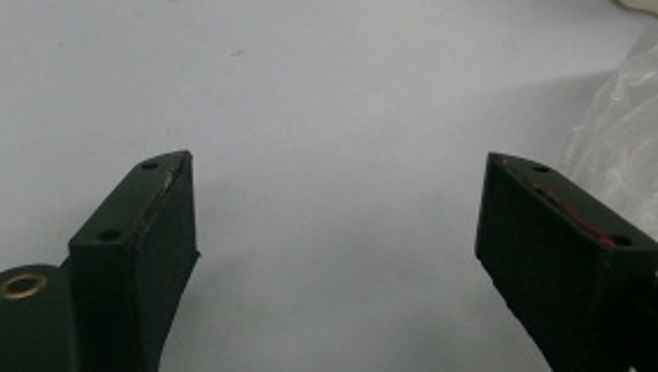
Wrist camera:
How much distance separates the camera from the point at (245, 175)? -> 130 mm
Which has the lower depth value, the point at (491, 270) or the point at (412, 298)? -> The point at (491, 270)
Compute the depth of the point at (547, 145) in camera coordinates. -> 154 mm
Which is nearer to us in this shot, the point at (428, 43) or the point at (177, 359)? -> The point at (177, 359)
